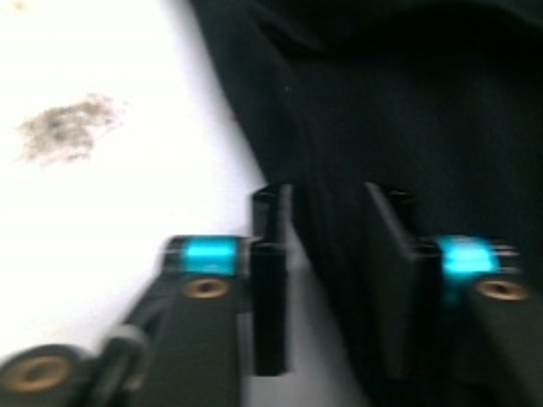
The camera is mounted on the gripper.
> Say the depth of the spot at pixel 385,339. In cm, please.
8.3 cm from the camera.
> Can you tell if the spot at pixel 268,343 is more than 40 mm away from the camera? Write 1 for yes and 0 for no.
1
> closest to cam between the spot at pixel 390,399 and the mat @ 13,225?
The nearer one is the spot at pixel 390,399.
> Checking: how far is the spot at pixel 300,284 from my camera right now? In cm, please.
Depth: 9.5 cm.
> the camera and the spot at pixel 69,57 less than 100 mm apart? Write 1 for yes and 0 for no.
0
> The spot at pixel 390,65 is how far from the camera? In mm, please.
Its depth is about 149 mm.
